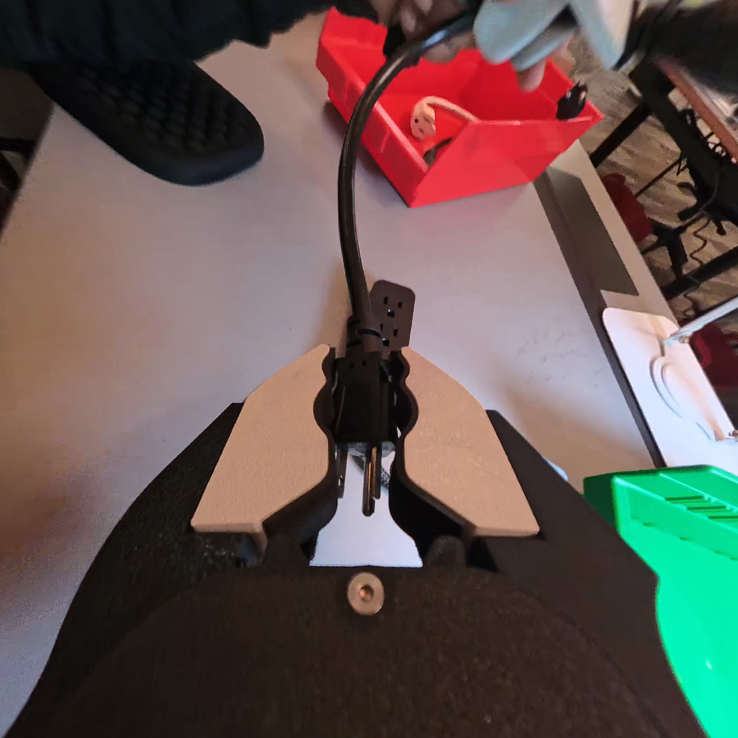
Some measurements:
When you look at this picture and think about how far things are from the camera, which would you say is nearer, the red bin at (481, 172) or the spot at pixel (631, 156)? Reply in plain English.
In the comparison between the red bin at (481, 172) and the spot at pixel (631, 156), the closer to the camera is the red bin at (481, 172).
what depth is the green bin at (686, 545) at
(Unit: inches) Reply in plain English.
The green bin at (686, 545) lies at roughly 12.0 inches from the camera.
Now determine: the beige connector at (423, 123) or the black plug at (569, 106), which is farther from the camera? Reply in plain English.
Between the black plug at (569, 106) and the beige connector at (423, 123), the one that lies farther from the camera is the beige connector.
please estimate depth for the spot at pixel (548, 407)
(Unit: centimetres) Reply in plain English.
The spot at pixel (548, 407) is at a depth of 31.9 centimetres.
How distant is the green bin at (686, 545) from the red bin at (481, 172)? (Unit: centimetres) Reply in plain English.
The red bin at (481, 172) and the green bin at (686, 545) sit about 43.6 centimetres from each other.
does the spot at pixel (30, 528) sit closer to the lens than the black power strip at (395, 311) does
yes
